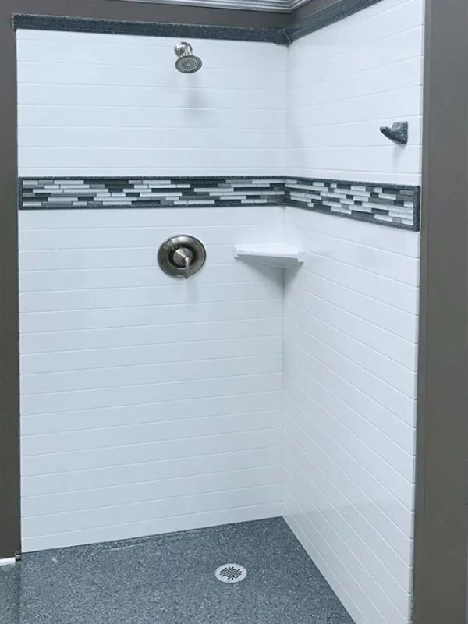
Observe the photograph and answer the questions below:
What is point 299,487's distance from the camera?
101 inches

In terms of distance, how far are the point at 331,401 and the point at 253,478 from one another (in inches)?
24.2

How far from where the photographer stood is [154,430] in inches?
102

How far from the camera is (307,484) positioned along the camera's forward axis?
8.18 ft

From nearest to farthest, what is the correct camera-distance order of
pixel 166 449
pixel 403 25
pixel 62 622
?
pixel 403 25, pixel 62 622, pixel 166 449

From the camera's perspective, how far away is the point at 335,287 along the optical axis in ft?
7.18

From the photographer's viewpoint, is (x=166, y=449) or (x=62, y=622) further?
(x=166, y=449)

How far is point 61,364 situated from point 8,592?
74 centimetres

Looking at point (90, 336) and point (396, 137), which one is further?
point (90, 336)

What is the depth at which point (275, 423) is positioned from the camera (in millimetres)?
2713

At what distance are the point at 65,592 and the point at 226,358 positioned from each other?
0.94m

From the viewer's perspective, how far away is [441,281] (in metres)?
1.71

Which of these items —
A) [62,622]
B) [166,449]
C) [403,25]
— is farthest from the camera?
[166,449]

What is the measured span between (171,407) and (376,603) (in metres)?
0.97

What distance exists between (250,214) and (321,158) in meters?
0.40

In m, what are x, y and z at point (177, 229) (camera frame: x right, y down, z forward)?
(-0.20, -0.29, 2.51)

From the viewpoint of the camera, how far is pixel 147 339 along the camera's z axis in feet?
8.34

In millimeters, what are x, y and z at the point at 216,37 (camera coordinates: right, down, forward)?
(-59, -927, 2445)

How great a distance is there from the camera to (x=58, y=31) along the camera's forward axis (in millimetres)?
2311

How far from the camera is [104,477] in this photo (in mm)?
2564

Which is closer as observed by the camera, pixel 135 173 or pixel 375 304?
pixel 375 304

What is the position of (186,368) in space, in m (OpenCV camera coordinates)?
(-0.17, 0.20, 2.59)

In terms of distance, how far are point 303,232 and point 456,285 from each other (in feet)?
2.64
